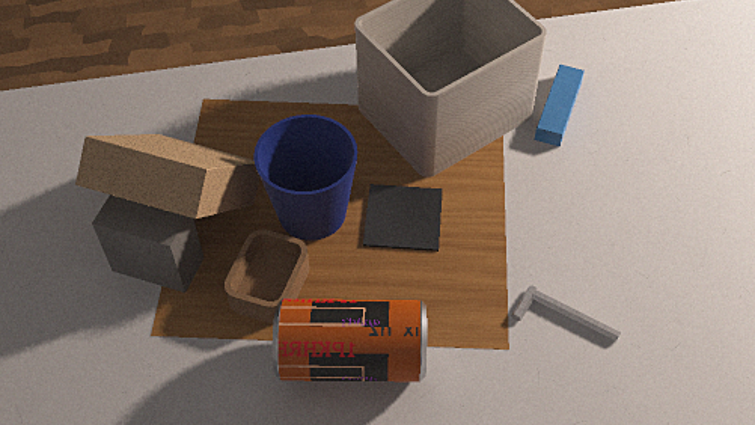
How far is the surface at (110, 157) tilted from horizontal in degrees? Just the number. 43
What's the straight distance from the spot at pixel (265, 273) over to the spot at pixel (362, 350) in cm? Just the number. 14.7
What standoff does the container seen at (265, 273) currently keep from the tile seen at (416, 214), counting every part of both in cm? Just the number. 5.2
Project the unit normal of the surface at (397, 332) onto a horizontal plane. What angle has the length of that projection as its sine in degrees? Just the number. 16
